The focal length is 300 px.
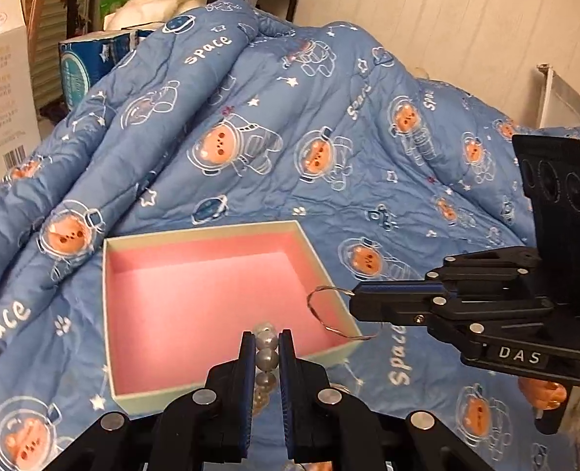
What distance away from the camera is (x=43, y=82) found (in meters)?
0.996

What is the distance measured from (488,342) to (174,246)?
0.270 meters

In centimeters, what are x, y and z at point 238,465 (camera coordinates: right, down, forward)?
(-3.6, 17.2, 17.4)

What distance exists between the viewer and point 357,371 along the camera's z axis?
26.4cm

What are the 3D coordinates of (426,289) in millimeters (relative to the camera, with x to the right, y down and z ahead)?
(72, 27, 145)

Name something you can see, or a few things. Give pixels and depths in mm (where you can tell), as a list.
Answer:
- tall white carton [0,89]
- pearl bracelet [267,358]
- blue pack [88,65]: 354 mm
- blue space-print quilt [269,138]: 361 mm

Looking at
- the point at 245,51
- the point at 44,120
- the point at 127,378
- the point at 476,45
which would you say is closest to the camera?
the point at 127,378

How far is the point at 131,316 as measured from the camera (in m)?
0.242

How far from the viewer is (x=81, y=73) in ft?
1.196

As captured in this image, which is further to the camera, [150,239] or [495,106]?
[495,106]

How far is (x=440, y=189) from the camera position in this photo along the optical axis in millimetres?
552

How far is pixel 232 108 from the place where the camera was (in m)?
0.368

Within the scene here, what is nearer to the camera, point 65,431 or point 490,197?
point 65,431

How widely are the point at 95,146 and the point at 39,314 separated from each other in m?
0.214

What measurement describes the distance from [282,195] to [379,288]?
0.274 m

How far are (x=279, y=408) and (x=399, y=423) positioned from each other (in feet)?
0.597

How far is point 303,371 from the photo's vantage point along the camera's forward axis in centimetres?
9.0

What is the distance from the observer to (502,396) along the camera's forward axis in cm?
26.9
